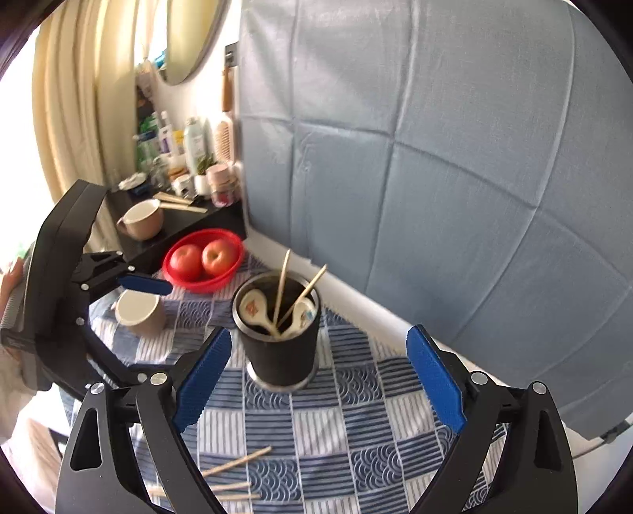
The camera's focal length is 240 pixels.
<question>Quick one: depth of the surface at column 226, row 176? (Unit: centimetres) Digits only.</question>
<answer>56.8</answer>
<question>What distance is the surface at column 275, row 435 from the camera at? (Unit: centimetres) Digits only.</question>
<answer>28.8</answer>
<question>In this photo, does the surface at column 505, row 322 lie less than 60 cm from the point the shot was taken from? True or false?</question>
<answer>True</answer>
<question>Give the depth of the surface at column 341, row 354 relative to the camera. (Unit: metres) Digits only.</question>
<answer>0.401</answer>
